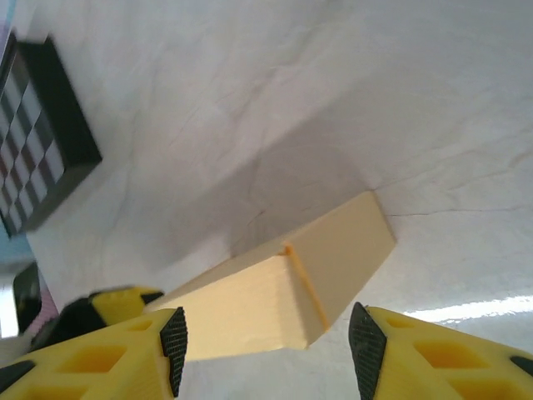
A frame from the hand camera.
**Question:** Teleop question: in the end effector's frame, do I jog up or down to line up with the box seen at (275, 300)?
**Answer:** down

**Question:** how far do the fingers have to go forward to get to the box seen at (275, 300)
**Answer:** ~1.7 inches

